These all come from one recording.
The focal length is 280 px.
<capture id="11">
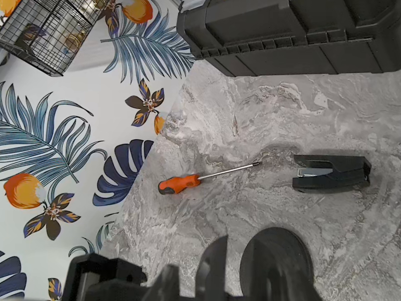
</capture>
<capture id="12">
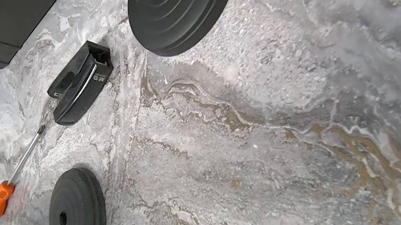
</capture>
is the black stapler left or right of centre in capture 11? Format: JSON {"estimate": "right"}
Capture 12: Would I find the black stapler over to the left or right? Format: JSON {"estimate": "left"}
